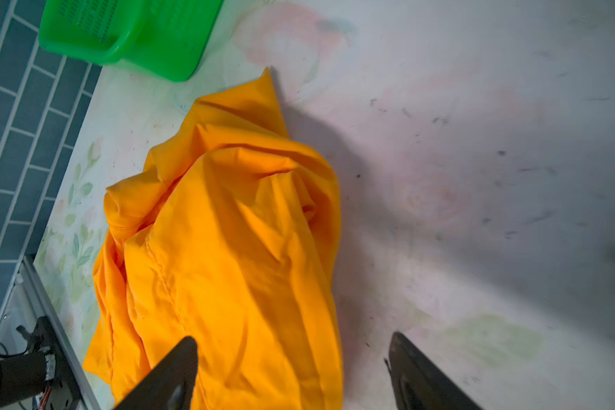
Operator: tool tip to the green basket at (152, 31), distance please
a) 40.7 inches
b) 19.2 inches
c) 28.0 inches
d) 13.2 inches
Robot: d) 13.2 inches
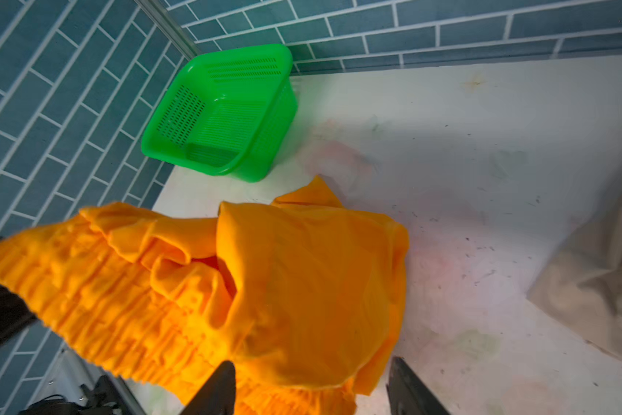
Operator: tool tip to the cloth at (166, 295), distance please
a) 1.4 inches
b) 5.9 inches
c) 2.9 inches
Robot: c) 2.9 inches
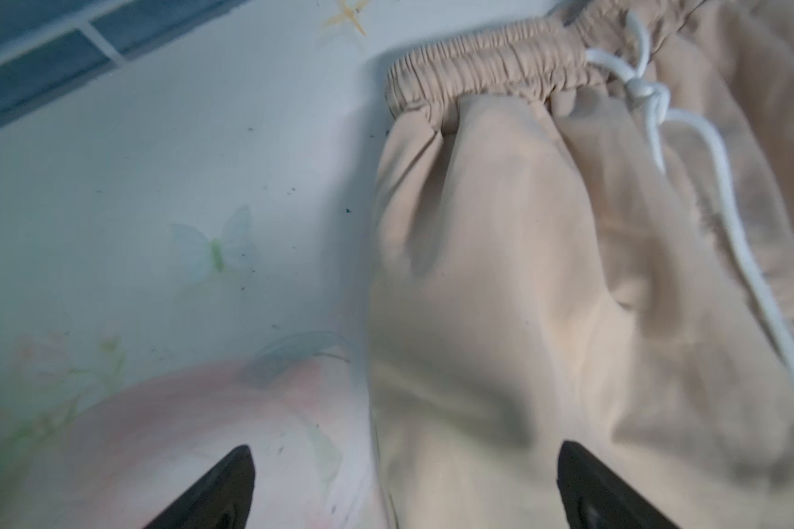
Operator: tool tip to the gathered waistband at (525, 60), distance please
a) 4.6 inches
b) 7.8 inches
c) 13.3 inches
d) 22.7 inches
Robot: b) 7.8 inches
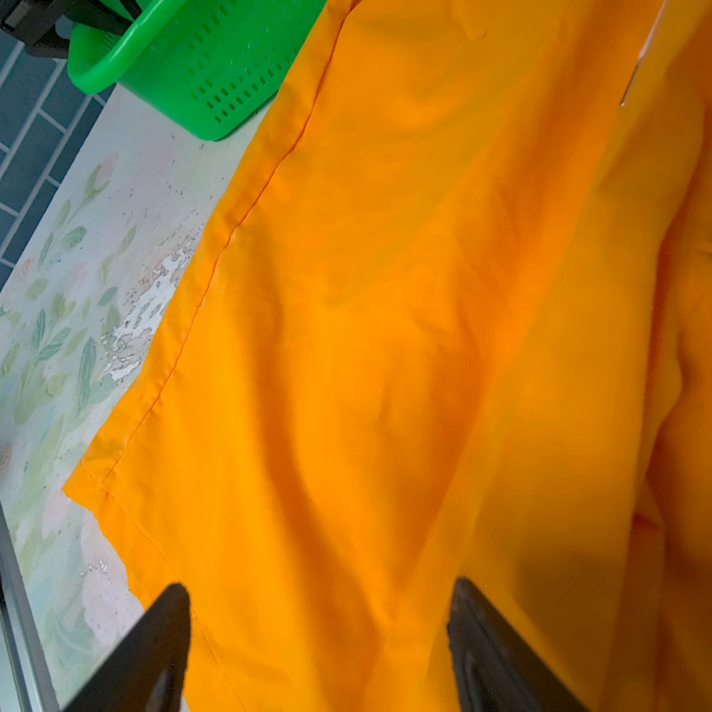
Operator: tool tip to the green basket at (204, 55), distance please
a) 5.9 inches
b) 12.2 inches
Robot: b) 12.2 inches
